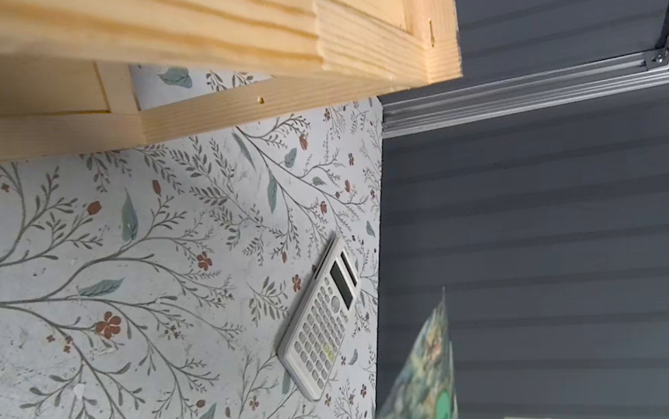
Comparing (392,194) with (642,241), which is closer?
(642,241)

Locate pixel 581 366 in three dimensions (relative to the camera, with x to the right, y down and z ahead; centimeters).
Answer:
(33.3, 19.7, 55.4)

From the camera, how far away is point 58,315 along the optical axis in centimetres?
28.2

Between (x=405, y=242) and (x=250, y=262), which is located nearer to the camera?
(x=250, y=262)

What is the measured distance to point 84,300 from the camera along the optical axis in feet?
0.973

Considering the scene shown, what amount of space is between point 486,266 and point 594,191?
0.184 m

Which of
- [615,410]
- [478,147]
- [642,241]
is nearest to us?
[615,410]

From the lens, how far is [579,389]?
547 mm

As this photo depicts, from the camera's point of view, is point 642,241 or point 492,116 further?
point 492,116

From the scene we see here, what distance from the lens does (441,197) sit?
2.390 ft

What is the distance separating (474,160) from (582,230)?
0.197 metres

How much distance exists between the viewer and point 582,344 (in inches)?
22.15

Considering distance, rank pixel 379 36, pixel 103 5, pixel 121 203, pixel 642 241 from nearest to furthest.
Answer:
1. pixel 103 5
2. pixel 379 36
3. pixel 121 203
4. pixel 642 241

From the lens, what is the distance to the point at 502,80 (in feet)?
2.362

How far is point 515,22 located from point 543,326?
1.284 ft

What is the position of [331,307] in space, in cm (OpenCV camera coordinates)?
(0.0, 10.4, 51.1)

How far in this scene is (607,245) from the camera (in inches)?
23.00

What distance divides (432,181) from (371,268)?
0.613ft

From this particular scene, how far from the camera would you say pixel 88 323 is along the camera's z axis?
295 mm

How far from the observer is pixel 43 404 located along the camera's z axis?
0.266 meters

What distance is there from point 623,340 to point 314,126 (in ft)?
1.543

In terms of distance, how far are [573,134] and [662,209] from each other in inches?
6.36

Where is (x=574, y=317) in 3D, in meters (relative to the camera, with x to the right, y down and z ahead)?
(0.332, 0.138, 0.577)
